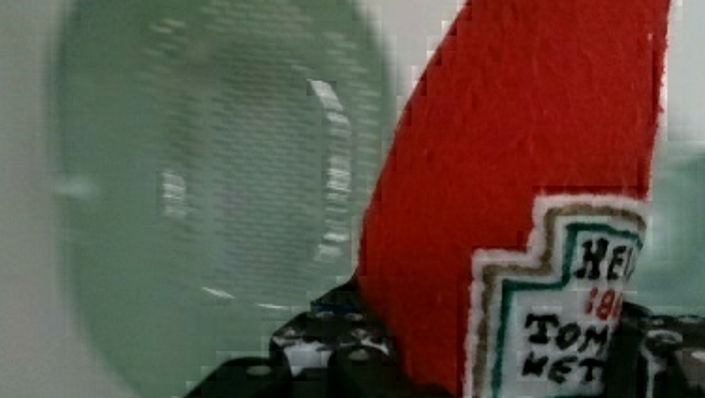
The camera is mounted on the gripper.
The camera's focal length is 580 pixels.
Q1. From where this photo was taken, how far away is the spot at (269, 47)? Measure in mm.
A1. 350 mm

Q2. Could you tell me how far apart the spot at (241, 166) and the spot at (243, 34) really are? Measure in mm.
A2. 79 mm

Q3. At what distance from the camera does the spot at (6, 30) appear? Measure in mm.
A3. 348 mm

Q4. Need depth of the spot at (660, 295) from the camera. Measure in mm.
A4. 361 mm

Q5. Give me the range from the camera to the spot at (328, 145). Measure in mm.
A5. 361 mm

